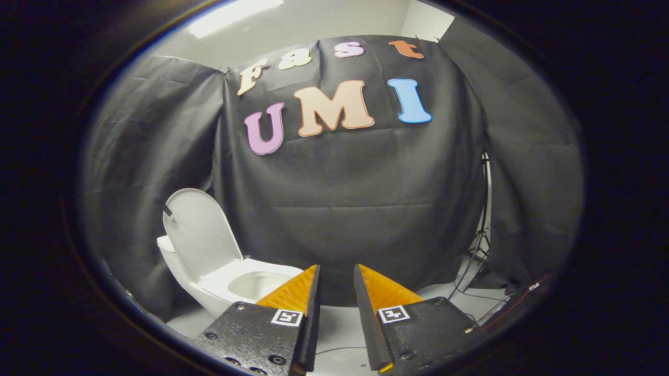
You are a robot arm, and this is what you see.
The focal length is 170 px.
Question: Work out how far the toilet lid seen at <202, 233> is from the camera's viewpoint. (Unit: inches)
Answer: 21.2 inches.

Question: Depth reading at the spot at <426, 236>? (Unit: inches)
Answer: 27.1 inches.

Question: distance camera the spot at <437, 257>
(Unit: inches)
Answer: 27.6 inches.

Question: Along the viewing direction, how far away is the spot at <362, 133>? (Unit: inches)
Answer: 28.0 inches.

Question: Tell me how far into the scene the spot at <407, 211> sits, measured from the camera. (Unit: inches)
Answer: 27.2 inches.

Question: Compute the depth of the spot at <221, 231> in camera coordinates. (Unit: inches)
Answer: 25.9 inches.

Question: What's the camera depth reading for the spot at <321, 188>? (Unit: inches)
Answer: 30.4 inches.

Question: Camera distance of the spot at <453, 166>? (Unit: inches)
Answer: 25.2 inches.

